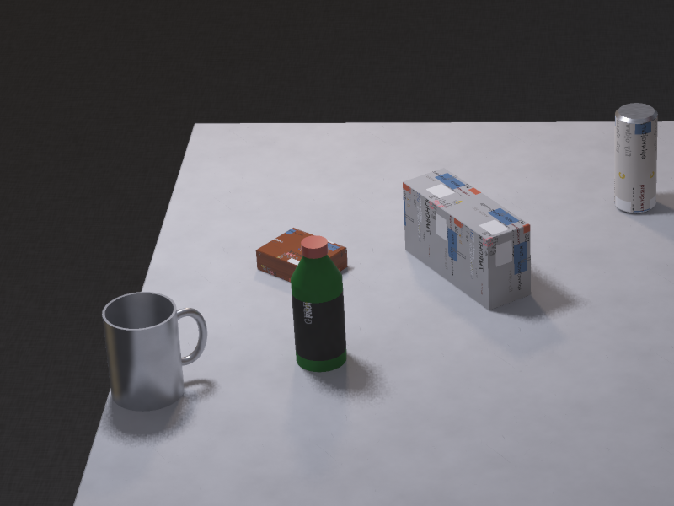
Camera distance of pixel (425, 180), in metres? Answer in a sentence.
Pixel (425, 180) appears at a camera distance of 2.90 meters.
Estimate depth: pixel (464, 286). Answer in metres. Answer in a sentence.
The z-distance from the camera to pixel (464, 286) is 2.85 meters.
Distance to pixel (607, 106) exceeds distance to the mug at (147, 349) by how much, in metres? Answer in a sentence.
The extra depth of pixel (607, 106) over the mug at (147, 349) is 2.23 meters.
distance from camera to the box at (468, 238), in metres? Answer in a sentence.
In this image, the depth of the box at (468, 238) is roughly 2.80 meters.
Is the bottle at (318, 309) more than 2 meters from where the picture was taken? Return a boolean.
true
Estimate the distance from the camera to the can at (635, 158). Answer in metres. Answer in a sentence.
The camera is separated from the can at (635, 158) by 2.96 meters.
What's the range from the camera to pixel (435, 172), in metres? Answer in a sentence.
Pixel (435, 172) lies at roughly 2.92 meters from the camera.
